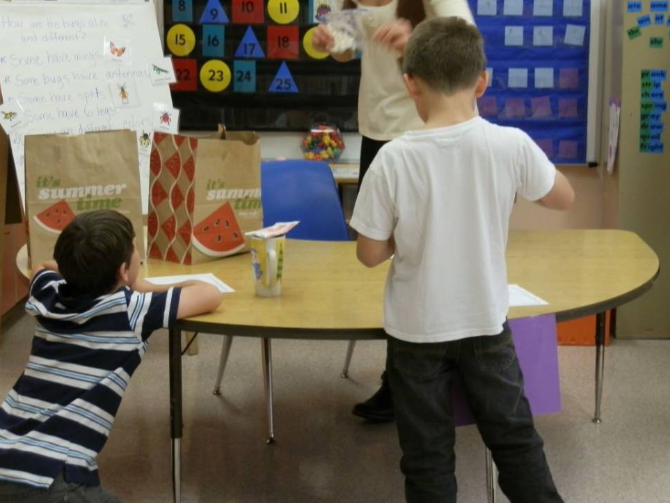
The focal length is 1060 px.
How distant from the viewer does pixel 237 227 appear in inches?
102

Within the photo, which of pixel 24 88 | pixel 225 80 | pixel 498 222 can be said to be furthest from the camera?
pixel 225 80

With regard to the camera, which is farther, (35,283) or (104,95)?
(104,95)

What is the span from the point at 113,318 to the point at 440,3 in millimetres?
1221

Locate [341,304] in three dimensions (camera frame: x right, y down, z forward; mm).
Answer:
(13, 112, 2244)

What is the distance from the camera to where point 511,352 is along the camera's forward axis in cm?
211

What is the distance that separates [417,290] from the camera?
203cm

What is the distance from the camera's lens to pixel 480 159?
78.4 inches

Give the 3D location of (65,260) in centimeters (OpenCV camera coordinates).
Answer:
(-52, 2, 204)

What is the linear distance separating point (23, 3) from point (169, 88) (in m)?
0.63

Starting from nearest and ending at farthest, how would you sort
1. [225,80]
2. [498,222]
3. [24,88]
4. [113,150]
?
[498,222], [113,150], [24,88], [225,80]

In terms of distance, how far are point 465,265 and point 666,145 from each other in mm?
2194

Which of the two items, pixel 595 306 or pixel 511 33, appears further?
pixel 511 33

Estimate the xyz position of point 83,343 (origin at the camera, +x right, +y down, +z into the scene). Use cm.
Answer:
(-49, 18, 204)

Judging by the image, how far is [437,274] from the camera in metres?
2.02

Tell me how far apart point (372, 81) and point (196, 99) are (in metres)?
1.75

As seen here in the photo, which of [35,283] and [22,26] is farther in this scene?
[22,26]

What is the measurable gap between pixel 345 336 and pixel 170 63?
2.18 m

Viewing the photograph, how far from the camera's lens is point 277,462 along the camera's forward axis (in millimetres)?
2998

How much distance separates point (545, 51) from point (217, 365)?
1.82m

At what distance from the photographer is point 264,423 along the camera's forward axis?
10.8 feet

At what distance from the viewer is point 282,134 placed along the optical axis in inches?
177

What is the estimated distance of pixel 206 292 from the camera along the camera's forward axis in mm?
2149
